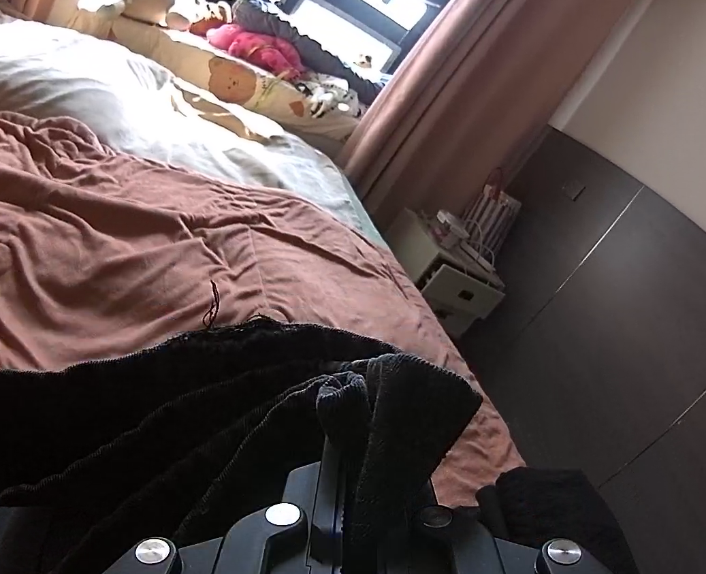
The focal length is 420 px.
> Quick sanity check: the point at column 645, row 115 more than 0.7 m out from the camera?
yes
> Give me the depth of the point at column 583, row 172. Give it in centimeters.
Around 150.6 cm.
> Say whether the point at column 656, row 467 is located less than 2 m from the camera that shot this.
yes
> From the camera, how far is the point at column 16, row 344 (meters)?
It's 0.316 m away.
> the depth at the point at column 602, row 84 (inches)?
Its depth is about 59.5 in.
